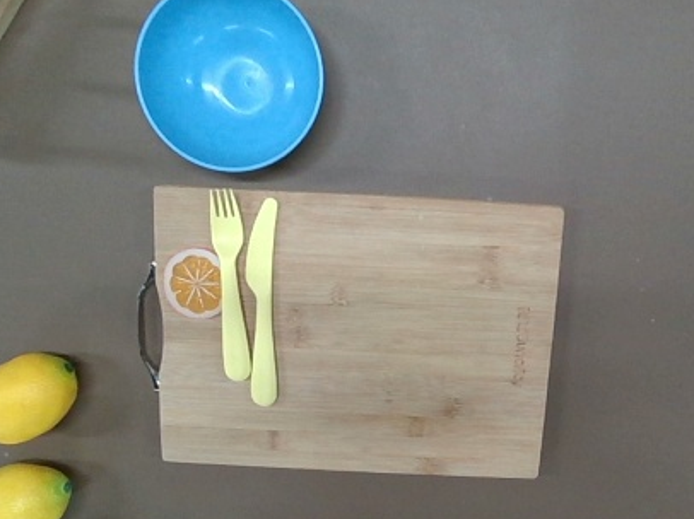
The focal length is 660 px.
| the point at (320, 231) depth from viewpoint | 21 inches |
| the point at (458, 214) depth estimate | 21 inches |
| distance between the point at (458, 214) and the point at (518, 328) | 4 inches |
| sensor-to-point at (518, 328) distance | 21 inches |
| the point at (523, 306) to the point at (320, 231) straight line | 7 inches |
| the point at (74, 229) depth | 23 inches |
